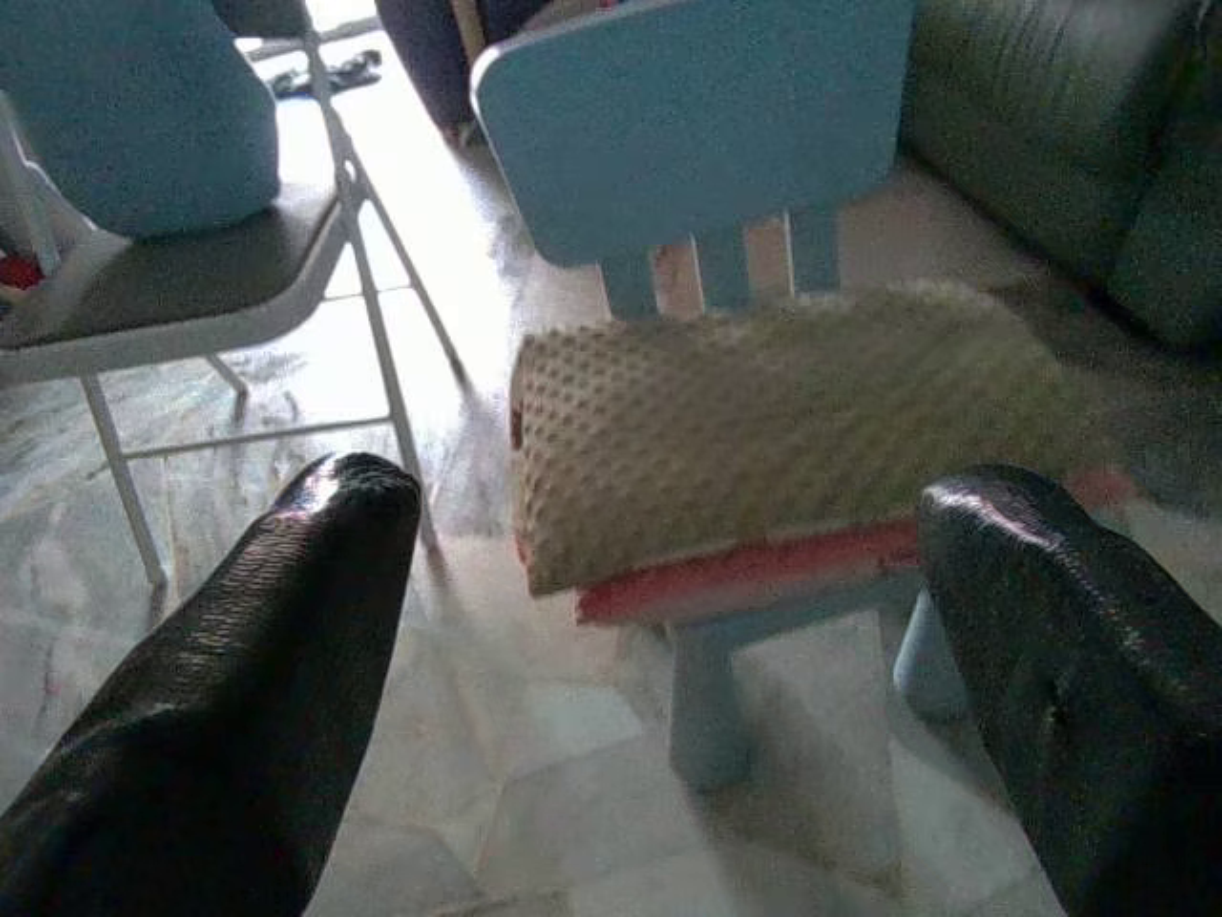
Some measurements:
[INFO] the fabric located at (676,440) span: 0.408 meters
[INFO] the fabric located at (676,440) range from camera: 0.562 meters
